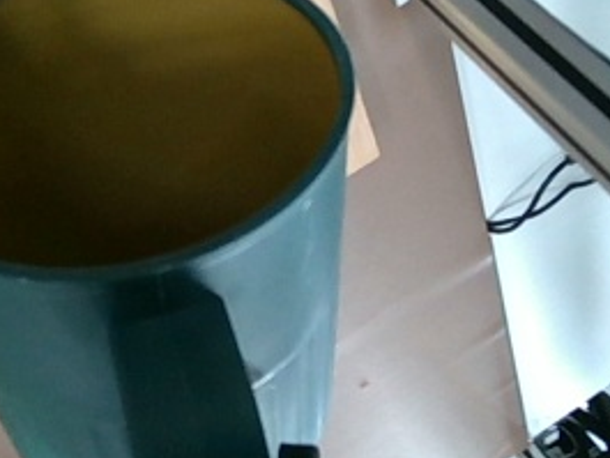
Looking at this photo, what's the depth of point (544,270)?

111.1 centimeters.

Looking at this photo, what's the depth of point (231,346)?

12.3 centimeters.

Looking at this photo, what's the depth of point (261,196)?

18.2 centimeters.

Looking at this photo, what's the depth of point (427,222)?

87.9 centimeters.

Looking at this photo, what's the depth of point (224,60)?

17.0 centimeters.

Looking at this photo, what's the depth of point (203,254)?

12.2 centimeters.

